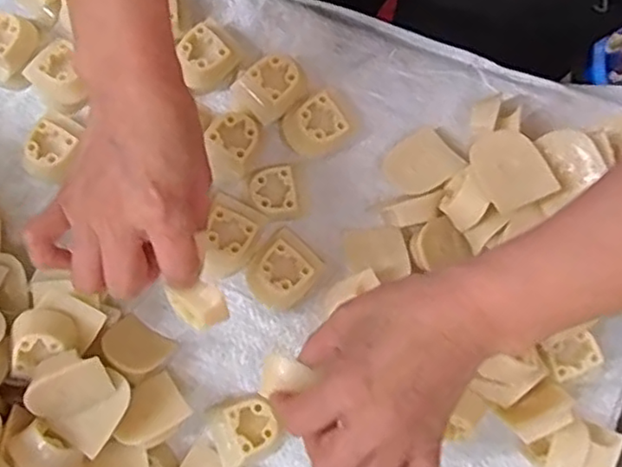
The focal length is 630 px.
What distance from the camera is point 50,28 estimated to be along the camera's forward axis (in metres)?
0.440

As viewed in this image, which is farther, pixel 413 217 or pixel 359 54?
pixel 359 54

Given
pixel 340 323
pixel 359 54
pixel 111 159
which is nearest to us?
pixel 111 159

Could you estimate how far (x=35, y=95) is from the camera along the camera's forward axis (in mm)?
428

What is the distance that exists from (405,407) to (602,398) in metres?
0.193

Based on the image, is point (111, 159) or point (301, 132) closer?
point (111, 159)

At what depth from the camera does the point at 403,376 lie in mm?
308

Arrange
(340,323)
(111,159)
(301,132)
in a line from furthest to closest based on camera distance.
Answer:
(301,132) → (340,323) → (111,159)

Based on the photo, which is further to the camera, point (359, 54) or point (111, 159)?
point (359, 54)

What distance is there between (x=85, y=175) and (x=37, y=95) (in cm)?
16.3

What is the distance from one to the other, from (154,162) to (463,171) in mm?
204

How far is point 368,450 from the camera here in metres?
0.318

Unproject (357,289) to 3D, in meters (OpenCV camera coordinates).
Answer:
(0.026, 0.034, 0.403)

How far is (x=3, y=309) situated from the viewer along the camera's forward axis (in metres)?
0.366

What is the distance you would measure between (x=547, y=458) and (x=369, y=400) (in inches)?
6.09

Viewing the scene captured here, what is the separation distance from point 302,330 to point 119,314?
12.2 cm

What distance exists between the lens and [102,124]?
30.2cm

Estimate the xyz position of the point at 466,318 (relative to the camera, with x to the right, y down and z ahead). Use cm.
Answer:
(7.0, 3.9, 31.2)

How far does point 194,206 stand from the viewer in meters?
0.306

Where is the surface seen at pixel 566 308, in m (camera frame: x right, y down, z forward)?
(0.111, 0.033, 0.304)

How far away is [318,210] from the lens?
442mm

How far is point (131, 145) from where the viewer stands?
0.295 meters

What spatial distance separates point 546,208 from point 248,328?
0.198 m
